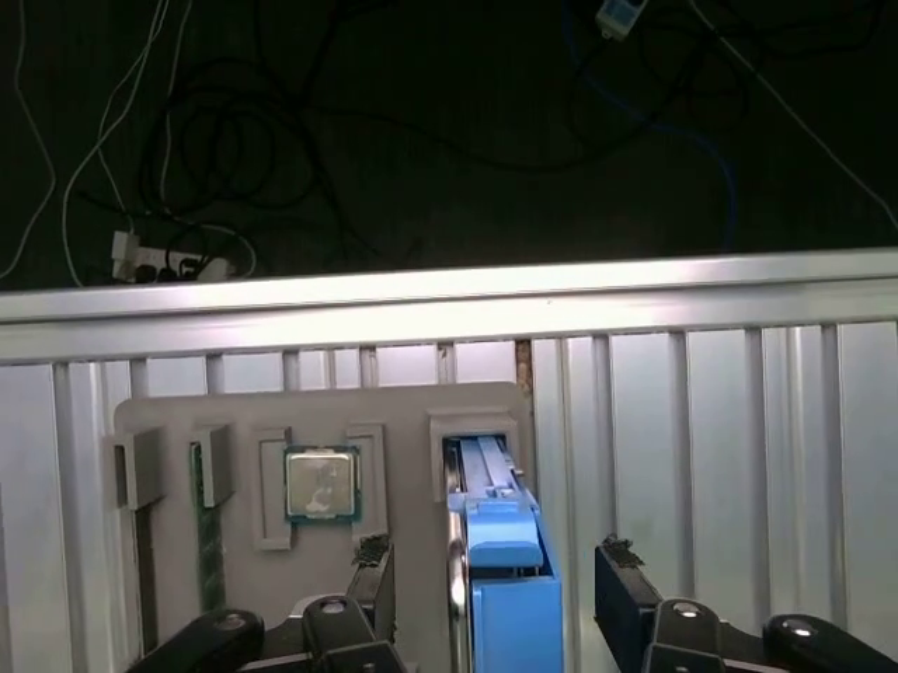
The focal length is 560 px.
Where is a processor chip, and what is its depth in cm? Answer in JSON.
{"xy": [322, 484], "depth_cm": 26.2}
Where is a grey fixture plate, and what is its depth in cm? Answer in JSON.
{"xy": [421, 407], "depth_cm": 27.4}
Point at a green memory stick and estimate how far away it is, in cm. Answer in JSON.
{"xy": [212, 526], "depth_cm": 26.5}
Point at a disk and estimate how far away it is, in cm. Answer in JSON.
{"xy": [503, 576], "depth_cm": 12.8}
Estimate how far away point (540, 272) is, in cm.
28.0
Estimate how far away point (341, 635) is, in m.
0.094
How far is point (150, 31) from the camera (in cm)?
109.4
